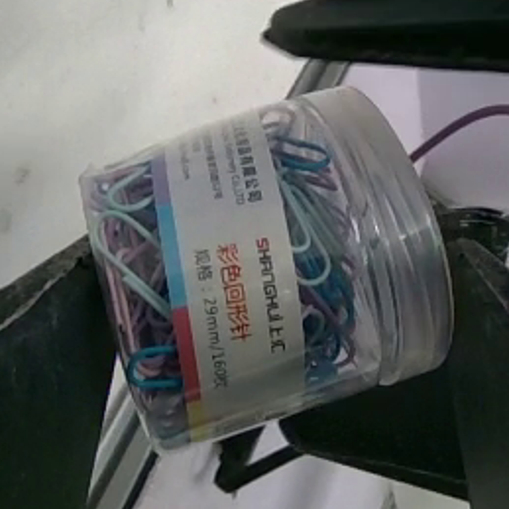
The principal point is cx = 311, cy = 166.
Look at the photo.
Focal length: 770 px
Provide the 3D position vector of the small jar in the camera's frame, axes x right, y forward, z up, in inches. -0.2, 4.8, -0.6
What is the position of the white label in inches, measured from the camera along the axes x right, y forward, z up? -0.6, 4.9, -0.2
